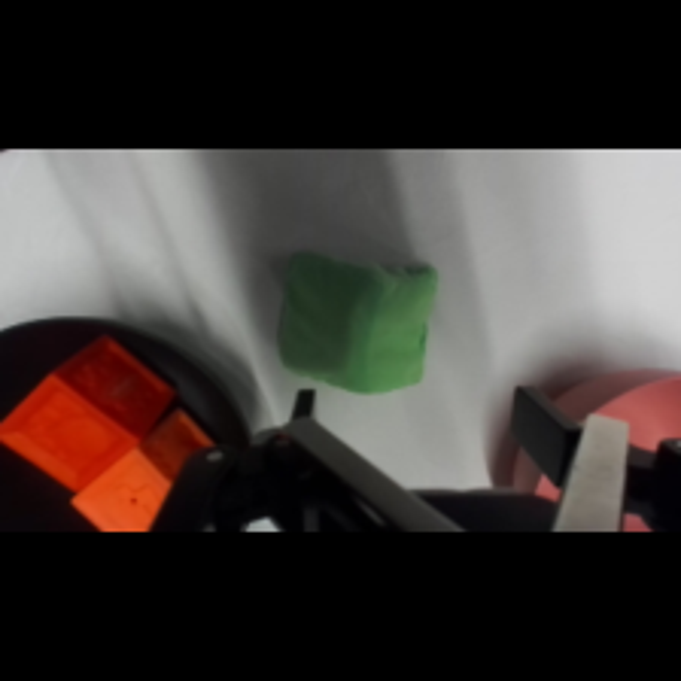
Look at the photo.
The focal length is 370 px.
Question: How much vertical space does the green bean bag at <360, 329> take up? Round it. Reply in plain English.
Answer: It's 2 inches tall.

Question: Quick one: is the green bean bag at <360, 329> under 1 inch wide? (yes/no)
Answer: No.

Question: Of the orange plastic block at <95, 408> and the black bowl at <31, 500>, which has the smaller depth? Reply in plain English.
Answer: The orange plastic block sits closer.

